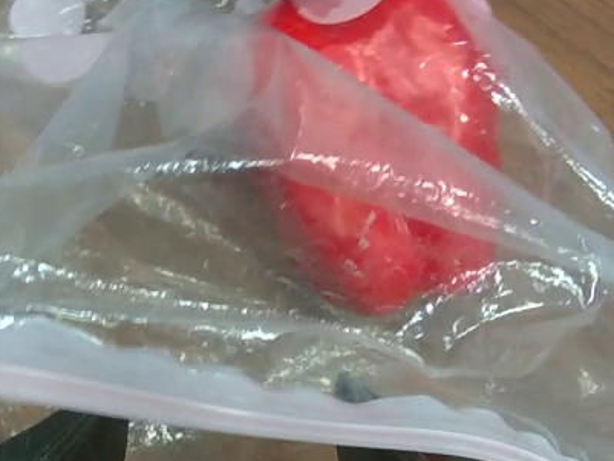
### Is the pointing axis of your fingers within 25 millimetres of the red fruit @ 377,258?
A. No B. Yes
A.

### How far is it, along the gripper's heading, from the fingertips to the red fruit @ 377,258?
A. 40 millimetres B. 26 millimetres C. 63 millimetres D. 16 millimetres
A.

